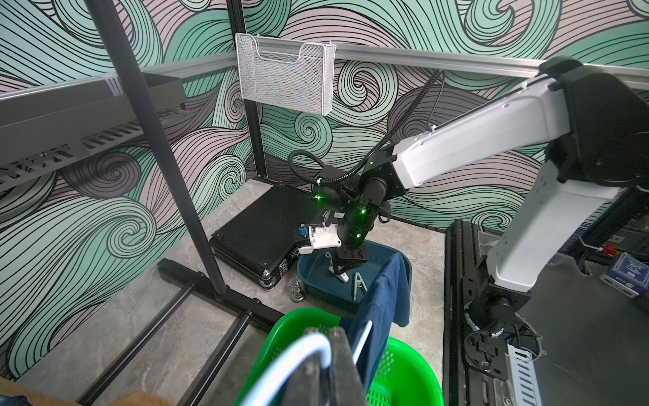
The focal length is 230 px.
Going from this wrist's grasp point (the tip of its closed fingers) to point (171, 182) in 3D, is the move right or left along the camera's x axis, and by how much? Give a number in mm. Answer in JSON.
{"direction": "left", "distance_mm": 207}

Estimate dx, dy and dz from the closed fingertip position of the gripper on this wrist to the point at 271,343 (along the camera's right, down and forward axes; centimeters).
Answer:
(-7.9, 15.5, 27.0)

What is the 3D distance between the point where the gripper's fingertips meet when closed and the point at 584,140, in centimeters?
31.0

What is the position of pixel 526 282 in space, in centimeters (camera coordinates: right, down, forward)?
(32.0, 10.9, 35.3)

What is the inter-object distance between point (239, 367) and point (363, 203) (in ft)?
1.193

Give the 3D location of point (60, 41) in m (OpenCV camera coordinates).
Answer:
(-0.427, -0.257, 0.374)

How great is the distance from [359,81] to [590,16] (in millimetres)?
431

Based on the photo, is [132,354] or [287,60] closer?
[132,354]

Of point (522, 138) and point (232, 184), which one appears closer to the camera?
point (522, 138)

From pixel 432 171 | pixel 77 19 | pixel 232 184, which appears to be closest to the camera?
pixel 432 171

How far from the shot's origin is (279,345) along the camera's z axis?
0.377 meters

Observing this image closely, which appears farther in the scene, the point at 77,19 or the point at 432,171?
the point at 77,19

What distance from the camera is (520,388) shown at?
398 millimetres

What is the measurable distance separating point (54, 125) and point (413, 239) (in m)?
0.731

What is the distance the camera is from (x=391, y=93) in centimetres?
60.2

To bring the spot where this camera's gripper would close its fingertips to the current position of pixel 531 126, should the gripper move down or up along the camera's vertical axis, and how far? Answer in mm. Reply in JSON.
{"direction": "up", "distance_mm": 133}

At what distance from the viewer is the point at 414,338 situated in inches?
18.18

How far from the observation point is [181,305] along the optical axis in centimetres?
50.9

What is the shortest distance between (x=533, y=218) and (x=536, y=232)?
20 millimetres

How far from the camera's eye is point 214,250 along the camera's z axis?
58.4cm

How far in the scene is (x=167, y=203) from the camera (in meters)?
0.619

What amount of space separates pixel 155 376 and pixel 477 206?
0.859 m

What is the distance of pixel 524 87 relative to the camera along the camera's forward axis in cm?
25.4

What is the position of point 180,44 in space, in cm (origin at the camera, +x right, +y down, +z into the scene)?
(-33.3, -36.3, 54.1)

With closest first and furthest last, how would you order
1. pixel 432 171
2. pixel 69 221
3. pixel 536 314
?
pixel 432 171, pixel 69 221, pixel 536 314

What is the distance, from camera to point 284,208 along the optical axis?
657mm

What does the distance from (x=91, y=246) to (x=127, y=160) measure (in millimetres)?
187
